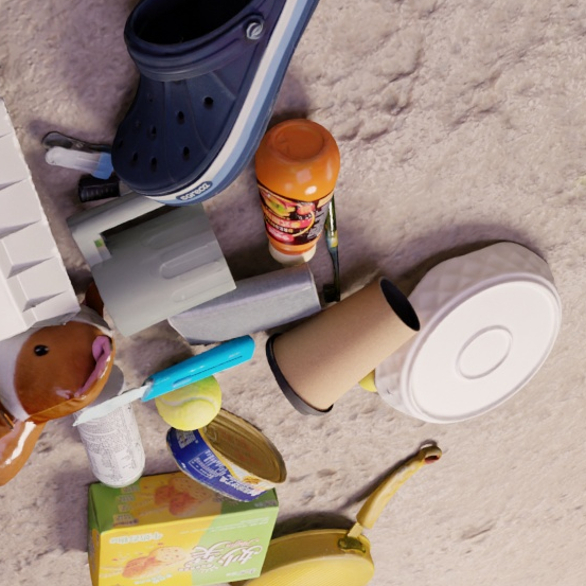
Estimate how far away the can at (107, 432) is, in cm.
96.8
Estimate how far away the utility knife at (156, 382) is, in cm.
88.8
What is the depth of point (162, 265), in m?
0.747
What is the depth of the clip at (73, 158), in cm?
74.2
